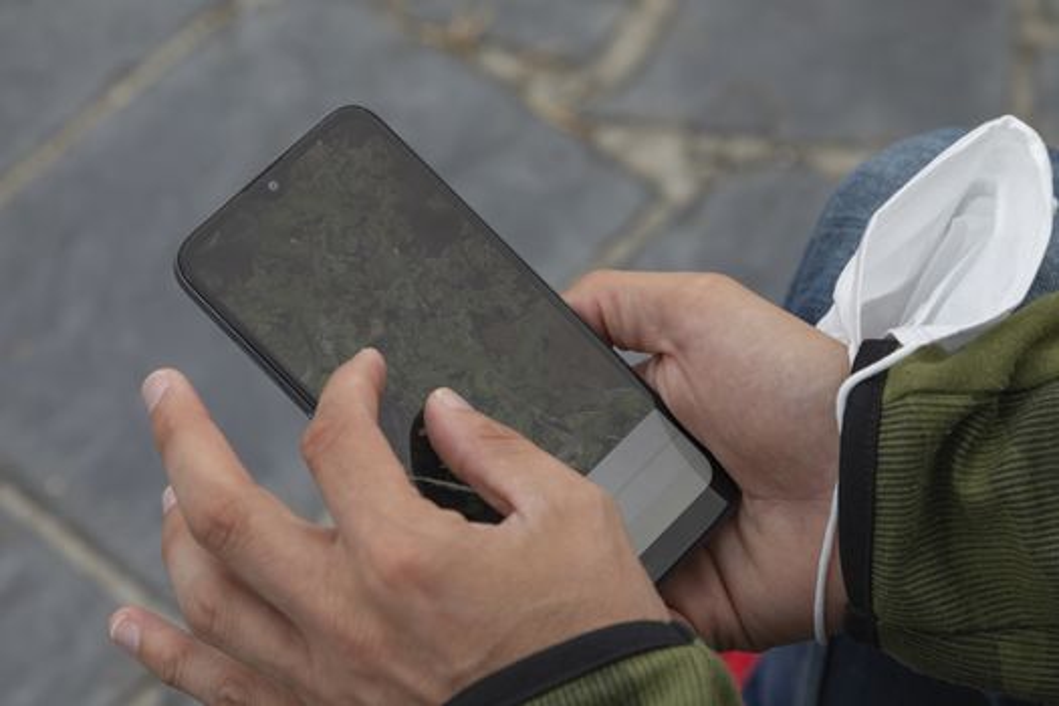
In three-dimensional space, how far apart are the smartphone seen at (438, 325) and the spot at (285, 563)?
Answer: 13.4 centimeters
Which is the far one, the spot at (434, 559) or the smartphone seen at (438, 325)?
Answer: The smartphone seen at (438, 325)
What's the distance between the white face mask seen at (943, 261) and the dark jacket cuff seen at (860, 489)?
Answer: 8.7 centimeters
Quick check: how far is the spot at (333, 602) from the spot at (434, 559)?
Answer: 2.7 centimeters
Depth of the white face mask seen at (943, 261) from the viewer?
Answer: 59.7 centimeters
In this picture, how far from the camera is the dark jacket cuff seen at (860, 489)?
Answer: 54.1 centimeters
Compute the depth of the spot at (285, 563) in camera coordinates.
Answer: 50.6 centimeters
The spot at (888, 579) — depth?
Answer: 54.7 centimeters
